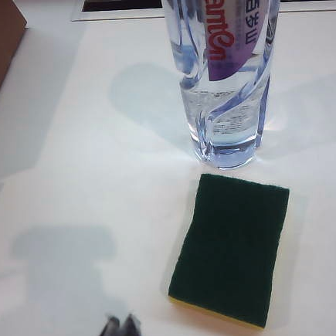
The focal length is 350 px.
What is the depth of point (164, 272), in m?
0.28
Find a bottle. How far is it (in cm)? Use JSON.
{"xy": [223, 86], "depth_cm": 20.9}
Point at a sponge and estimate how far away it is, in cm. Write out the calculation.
Location: (231, 247)
Edge pixels: (215, 312), (248, 182)
Span in the image = √((248 − 215)² + (312 − 182)²) = 134 px
Actual span ≈ 9.9 cm
Distance = focal length × actual span / span in the image = 350 × 9.9 / 134 = 25.9 cm
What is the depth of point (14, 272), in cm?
31.1
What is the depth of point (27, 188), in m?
0.34
